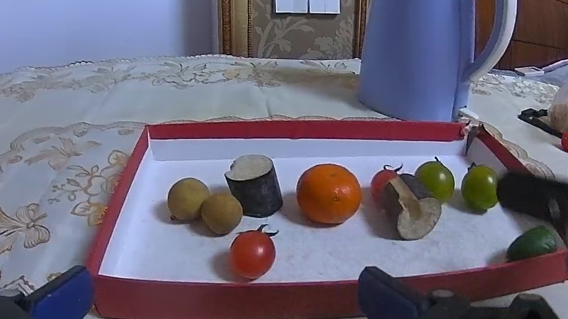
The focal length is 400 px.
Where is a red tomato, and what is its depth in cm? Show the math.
Pixel: (251, 253)
Endpoints: (229, 251), (275, 252)
Span in the image = √((275 - 229)² + (252 - 251)²) = 46 px
Actual span ≈ 2.5 cm
Distance = focal length · actual span / span in the image = 400 · 2.5 / 46 = 21.7 cm
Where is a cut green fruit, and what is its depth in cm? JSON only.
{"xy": [535, 243], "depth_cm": 19.5}
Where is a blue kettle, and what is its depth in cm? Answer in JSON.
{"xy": [418, 63], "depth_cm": 41.1}
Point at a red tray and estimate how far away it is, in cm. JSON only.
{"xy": [460, 260], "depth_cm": 23.2}
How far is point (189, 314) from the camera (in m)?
0.20
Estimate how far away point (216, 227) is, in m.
0.26
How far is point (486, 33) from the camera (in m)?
0.95
